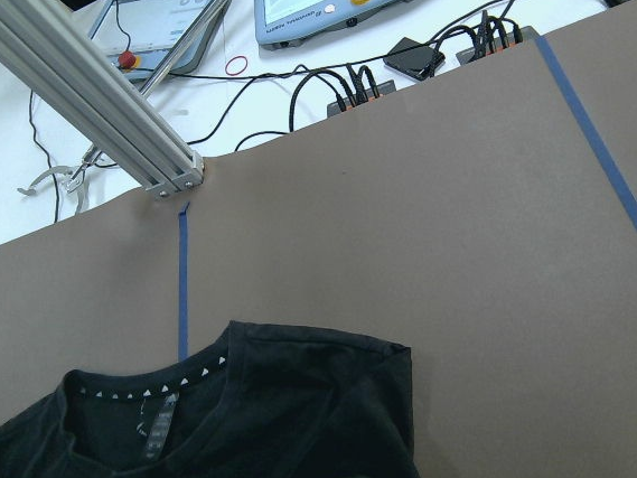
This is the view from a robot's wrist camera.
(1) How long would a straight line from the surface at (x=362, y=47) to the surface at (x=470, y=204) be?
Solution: Around 15.4 in.
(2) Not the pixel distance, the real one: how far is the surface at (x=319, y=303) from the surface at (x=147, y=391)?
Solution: I get 7.0 in.
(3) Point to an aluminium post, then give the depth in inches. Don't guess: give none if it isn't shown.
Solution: (x=92, y=103), 18.3 in
